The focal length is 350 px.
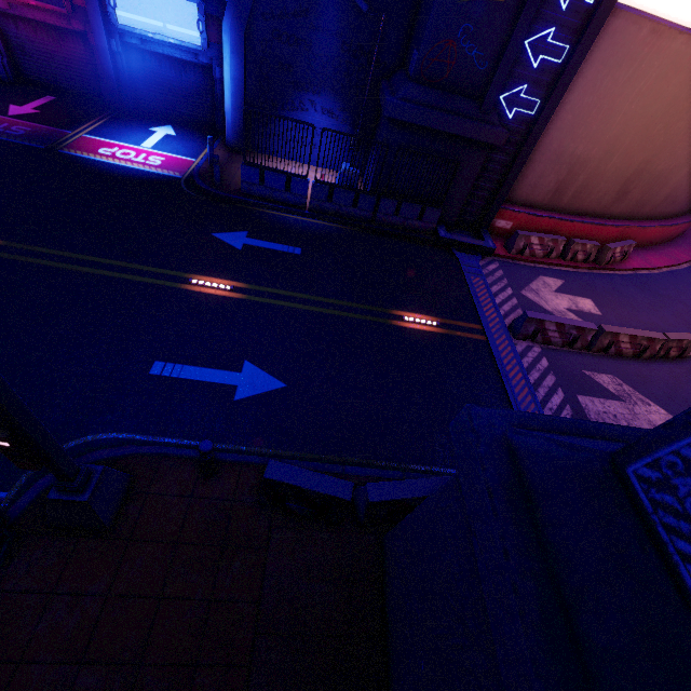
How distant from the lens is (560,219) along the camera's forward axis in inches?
608

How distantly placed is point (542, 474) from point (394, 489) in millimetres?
3401

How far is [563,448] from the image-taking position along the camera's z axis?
112 inches

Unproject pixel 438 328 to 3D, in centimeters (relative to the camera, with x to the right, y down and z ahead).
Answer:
(287, -52, 1063)

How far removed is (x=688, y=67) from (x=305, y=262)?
15100 mm

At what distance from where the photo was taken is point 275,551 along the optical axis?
564cm

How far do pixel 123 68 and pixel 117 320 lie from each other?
47.9ft

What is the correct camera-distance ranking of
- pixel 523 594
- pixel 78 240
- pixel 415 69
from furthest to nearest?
pixel 415 69 → pixel 78 240 → pixel 523 594

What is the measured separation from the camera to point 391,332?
396 inches

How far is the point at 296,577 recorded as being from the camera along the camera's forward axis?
17.9 ft

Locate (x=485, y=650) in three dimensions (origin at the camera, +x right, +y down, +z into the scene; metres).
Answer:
(1.22, 2.66, 3.01)

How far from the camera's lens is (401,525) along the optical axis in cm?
531

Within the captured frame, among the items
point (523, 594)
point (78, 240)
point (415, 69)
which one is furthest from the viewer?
point (415, 69)

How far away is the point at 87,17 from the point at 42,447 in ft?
62.3

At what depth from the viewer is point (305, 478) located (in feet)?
18.5

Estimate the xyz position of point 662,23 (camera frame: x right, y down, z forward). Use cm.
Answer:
(1007, -1025, 1098)

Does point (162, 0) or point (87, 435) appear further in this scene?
point (162, 0)

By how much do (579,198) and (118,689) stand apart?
66.9 feet

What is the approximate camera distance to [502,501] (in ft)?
9.17

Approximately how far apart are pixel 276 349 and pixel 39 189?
9707mm

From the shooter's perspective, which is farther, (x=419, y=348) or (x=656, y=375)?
(x=656, y=375)

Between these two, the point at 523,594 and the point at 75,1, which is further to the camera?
the point at 75,1

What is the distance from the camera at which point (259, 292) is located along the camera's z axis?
999 cm
